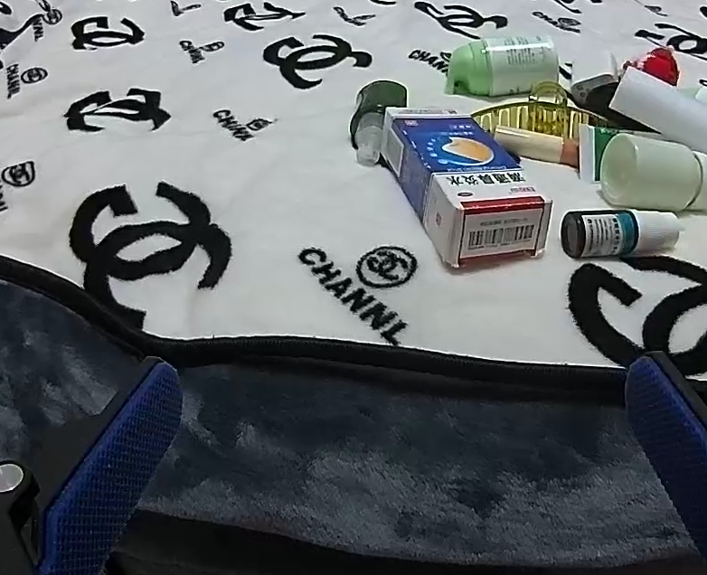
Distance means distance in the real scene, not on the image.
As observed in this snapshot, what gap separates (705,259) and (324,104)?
0.289 metres

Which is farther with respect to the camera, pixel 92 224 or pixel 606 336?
pixel 92 224

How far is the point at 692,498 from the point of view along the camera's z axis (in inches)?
3.01

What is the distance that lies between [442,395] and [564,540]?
75 mm

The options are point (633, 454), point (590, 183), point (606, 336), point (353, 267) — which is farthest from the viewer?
point (590, 183)

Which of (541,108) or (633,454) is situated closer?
(633,454)

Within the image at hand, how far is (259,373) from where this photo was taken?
216 millimetres

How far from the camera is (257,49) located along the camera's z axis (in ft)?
1.665

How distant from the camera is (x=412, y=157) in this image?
0.909 ft

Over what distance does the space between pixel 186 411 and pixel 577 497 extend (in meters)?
0.153

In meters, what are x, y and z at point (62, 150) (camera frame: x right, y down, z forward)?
(-0.208, -0.089, 0.348)

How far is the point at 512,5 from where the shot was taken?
0.572 meters

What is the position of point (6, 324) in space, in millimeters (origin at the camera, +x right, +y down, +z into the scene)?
(-174, 24, 240)

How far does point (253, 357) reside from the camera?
0.718 ft

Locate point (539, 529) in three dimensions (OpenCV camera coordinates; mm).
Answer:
(66, 93, 186)

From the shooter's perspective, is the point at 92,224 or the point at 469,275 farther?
the point at 92,224

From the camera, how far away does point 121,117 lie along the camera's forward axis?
0.405 m

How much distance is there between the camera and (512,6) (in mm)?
566

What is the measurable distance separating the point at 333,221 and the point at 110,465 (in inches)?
8.37

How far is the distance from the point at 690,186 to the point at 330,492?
0.248 metres

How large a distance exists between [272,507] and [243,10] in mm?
616

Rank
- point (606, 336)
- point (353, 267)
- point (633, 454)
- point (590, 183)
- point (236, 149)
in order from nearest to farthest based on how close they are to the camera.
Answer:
point (633, 454) → point (606, 336) → point (353, 267) → point (590, 183) → point (236, 149)

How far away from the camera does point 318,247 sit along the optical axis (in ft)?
0.882
